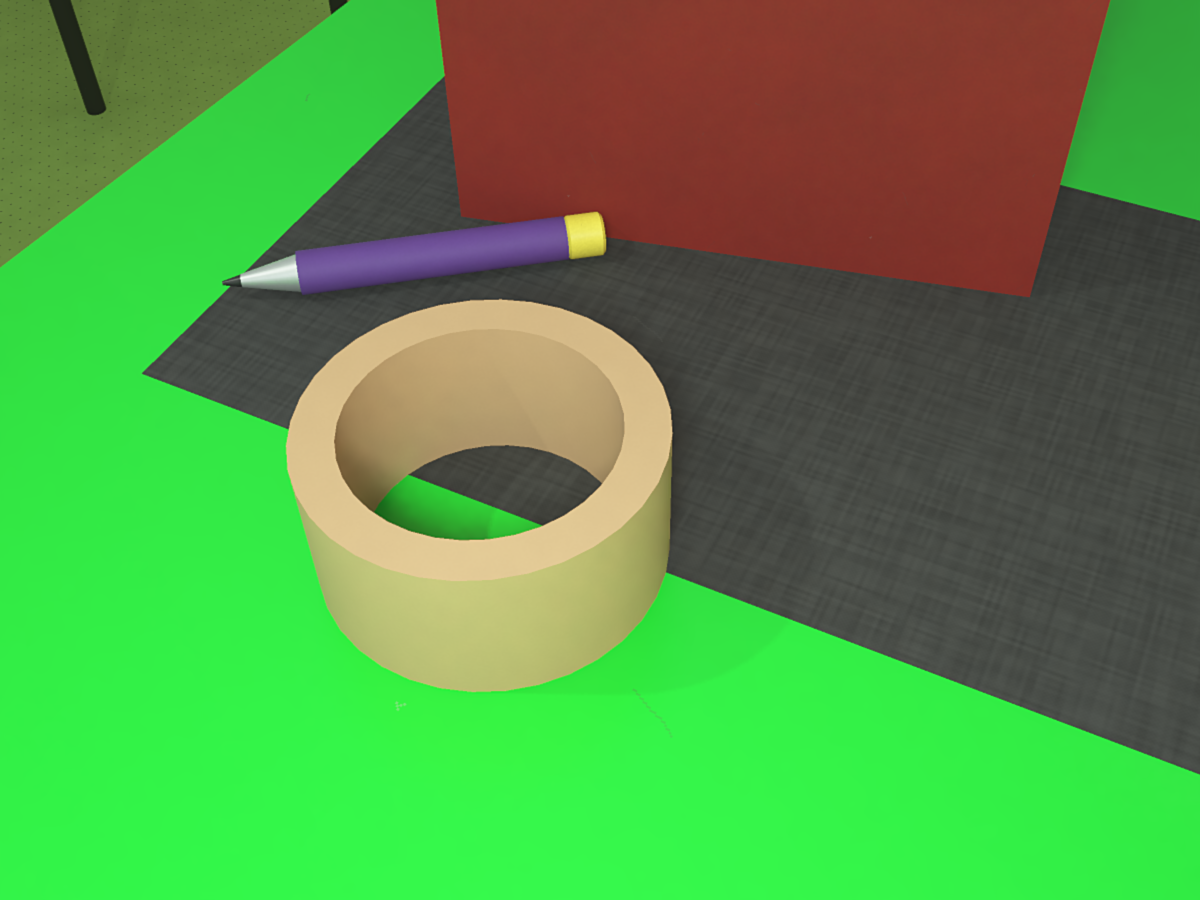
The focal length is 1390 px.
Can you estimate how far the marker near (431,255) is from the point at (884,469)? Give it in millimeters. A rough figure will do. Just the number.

167

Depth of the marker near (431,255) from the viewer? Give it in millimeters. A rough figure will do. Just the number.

468

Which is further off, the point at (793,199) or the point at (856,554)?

point at (793,199)

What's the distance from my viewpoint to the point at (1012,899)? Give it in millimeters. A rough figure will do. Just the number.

325

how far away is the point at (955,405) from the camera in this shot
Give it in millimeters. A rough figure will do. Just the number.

433

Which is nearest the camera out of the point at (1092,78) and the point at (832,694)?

point at (832,694)

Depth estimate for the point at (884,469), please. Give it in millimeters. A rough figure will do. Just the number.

415

